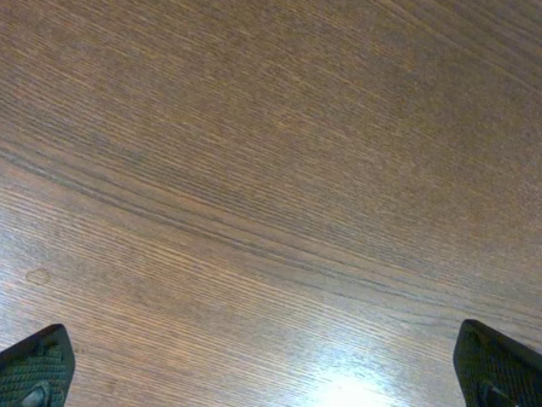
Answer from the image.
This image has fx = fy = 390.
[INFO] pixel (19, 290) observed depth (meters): 0.231
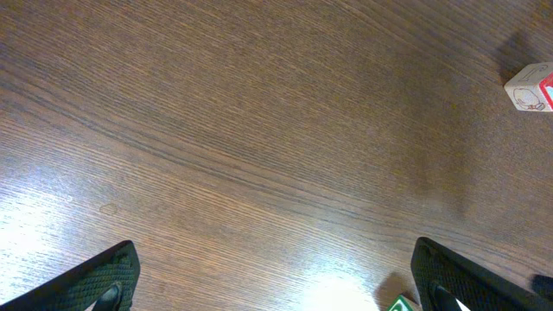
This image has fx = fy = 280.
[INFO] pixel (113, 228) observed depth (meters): 0.235
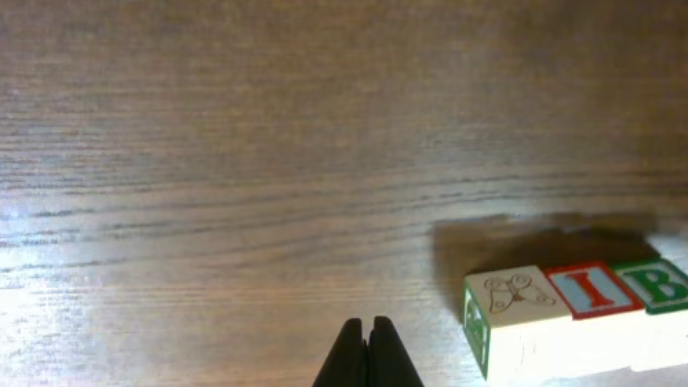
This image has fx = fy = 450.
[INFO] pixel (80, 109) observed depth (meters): 0.138
